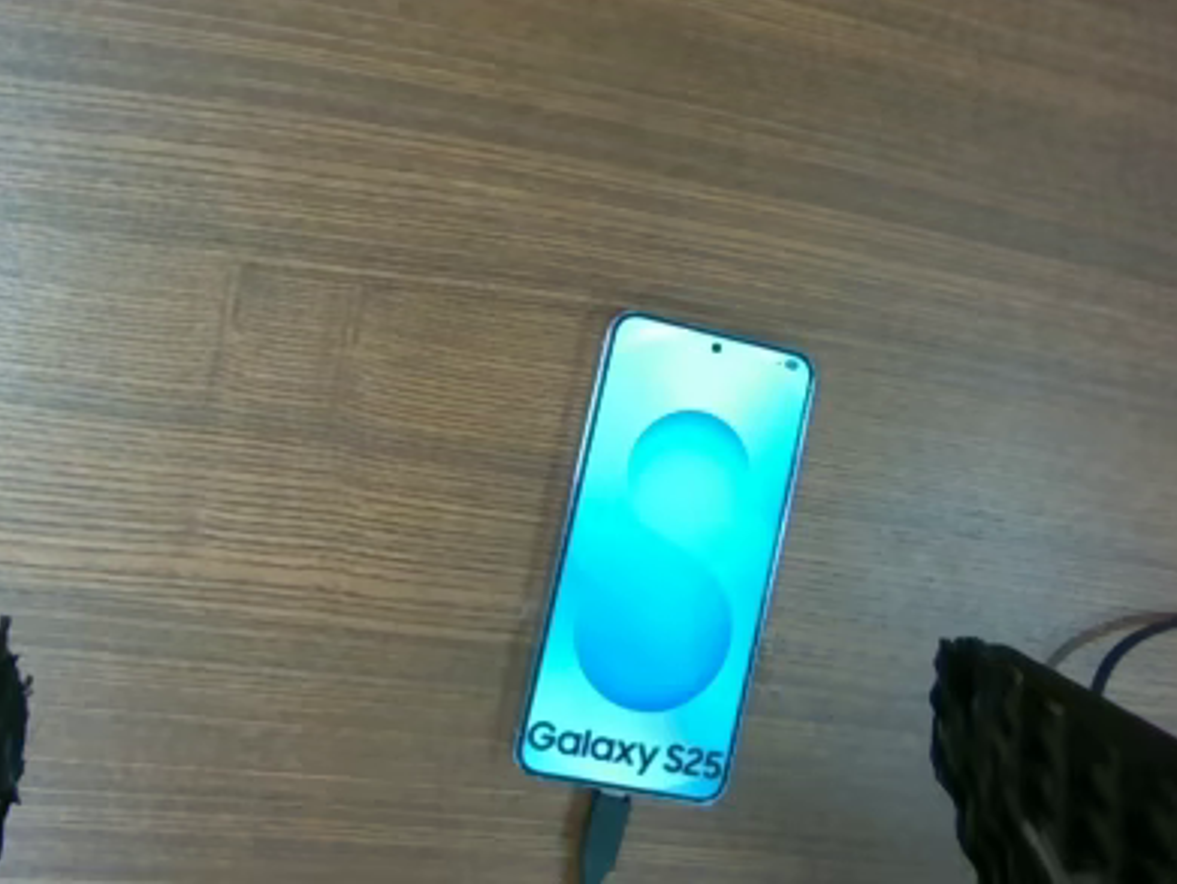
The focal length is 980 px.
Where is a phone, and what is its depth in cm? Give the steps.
Position in the image: (707, 396)
Edge pixels: (614, 790), (718, 334)
Apparent span = √((718 - 614)² + (790 - 334)²) = 468 px
True span ≈ 14.6 cm
Depth = focal length · true span / apparent span = 980 · 14.6 / 468 = 30.6 cm
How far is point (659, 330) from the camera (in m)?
0.308
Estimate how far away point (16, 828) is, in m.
0.279
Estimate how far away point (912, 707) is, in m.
0.332
